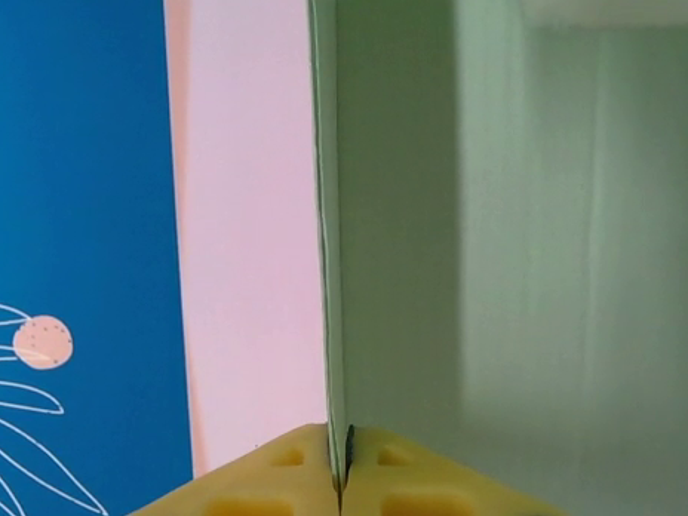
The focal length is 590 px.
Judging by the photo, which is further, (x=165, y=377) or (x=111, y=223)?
(x=165, y=377)

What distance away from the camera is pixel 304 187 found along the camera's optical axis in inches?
15.74

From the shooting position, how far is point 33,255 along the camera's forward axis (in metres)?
0.36

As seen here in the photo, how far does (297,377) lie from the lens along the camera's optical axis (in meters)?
0.42

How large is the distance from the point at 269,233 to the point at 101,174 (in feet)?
0.37

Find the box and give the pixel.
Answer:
(573, 273)

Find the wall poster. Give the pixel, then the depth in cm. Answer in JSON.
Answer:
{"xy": [9, 154], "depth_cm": 35.1}

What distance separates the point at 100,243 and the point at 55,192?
0.04 metres

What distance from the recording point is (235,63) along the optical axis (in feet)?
1.22

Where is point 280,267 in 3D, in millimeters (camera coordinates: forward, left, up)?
(405, 44, -6)

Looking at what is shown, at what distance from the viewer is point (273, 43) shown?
0.38 m

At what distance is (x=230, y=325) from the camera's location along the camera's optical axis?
40.4 centimetres

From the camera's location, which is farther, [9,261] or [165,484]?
[165,484]

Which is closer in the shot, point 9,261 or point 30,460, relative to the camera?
point 9,261

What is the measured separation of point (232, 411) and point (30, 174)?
0.678ft

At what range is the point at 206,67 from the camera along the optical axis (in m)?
0.37

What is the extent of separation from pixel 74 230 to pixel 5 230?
4.1cm

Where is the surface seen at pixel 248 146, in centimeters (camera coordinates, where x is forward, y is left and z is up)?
(38.5, 6.4, 7.4)

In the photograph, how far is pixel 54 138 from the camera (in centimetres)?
35.6
